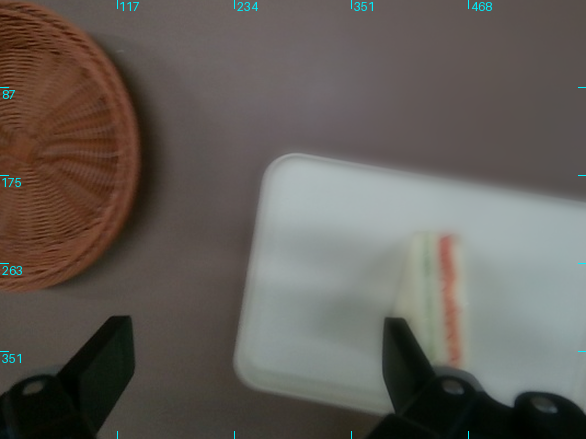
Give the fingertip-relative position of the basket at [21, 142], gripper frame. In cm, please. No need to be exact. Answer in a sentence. I'd say 28 centimetres to the left, 5 centimetres up and 31 centimetres forward.
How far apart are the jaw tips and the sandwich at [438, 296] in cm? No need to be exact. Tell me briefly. approx 30 centimetres
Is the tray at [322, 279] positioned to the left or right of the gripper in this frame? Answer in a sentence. For the tray at [322, 279], it's right.
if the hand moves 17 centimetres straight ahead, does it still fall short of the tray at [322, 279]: yes
